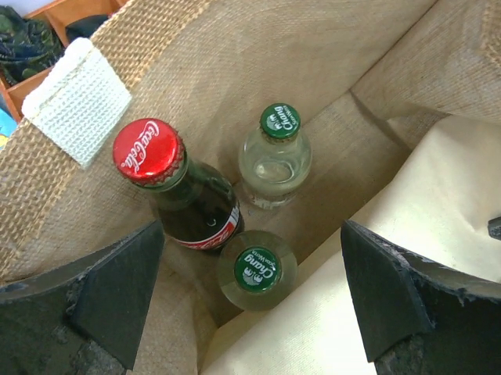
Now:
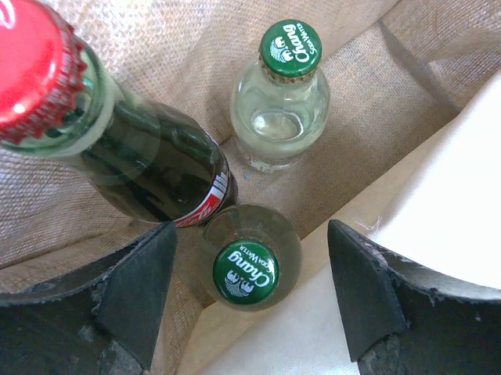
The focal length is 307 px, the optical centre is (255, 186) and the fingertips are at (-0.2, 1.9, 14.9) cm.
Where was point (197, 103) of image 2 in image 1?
[212, 153]
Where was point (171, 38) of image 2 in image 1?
[201, 111]
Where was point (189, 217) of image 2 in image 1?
[214, 238]
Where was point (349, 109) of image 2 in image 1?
[331, 157]
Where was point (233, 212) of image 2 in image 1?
[243, 236]
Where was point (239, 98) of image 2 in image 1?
[245, 153]
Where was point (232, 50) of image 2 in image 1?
[237, 115]
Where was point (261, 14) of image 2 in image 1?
[257, 91]
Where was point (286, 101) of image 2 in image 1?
[280, 153]
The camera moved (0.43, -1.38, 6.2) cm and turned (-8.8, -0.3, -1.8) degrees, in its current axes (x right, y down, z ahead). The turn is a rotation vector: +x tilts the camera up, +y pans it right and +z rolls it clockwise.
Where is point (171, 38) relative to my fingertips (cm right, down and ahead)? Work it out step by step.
In image 1: (201, 111)
Lens distortion: small
With the camera's turn undone = (201, 111) rotated by (8.8, 0.3, 1.8) degrees = (203, 57)
Disparity in x = 203 - 171 = 32 px
Pixels from centre = 203 - 255 = -52 px
Depth = (focal length * move right - pixels from centre * move ahead) / disparity = (307 * 0.43 - (-52) * 6.2) / 32 = (132.01 - (-322.4)) / 32 = 454.41 / 32 = 14.2 cm
Right of the camera ~ -3.9 cm
Down from the camera ~ -7.0 cm
Offset = (right, down, depth) - fingertips = (-3.9, -7.0, 14.2) - (-0.2, 1.9, 14.9) = (-3.7, -8.9, -0.7) cm
Between the fingers? no
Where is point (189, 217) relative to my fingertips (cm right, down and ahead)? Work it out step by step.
In image 1: (214, 238)
Lens distortion: small
With the camera's turn undone = (214, 238) rotated by (8.8, 0.3, 1.8) degrees = (215, 189)
Disparity in y = 189 - 217 = -28 px
Pixels from centre = 189 - 186 = 3 px
Depth = (focal length * move down - pixels from centre * move ahead) / disparity = (307 * (-1.38) - 3 * 6.2) / (-28) = (-423.66 - 18.6) / (-28) = -442.26 / (-28) = 15.8 cm
Right of the camera = (x - centre x) * depth / focal length = (189 - 255) * 15.8 / 307 = -3.4 cm
Down from the camera = (y - centre y) * depth / focal length = (217 - 186) * 15.8 / 307 = 1.6 cm
Offset = (right, down, depth) - fingertips = (-3.4, 1.6, 15.8) - (-0.2, 1.9, 14.9) = (-3.2, -0.3, 0.9) cm
Between the fingers? maybe
